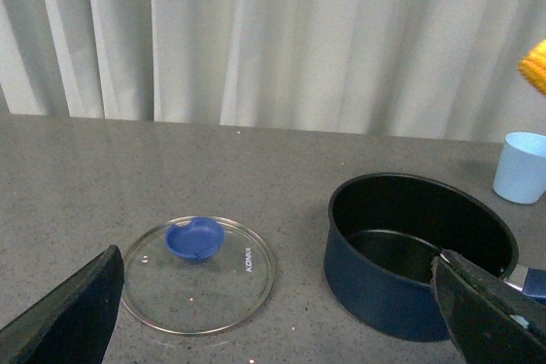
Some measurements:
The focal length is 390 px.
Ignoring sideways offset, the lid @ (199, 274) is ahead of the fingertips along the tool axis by 232 mm.
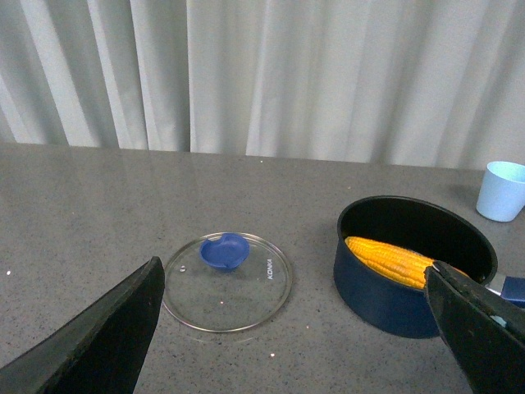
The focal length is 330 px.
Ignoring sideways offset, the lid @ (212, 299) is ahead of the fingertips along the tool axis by 203 mm.
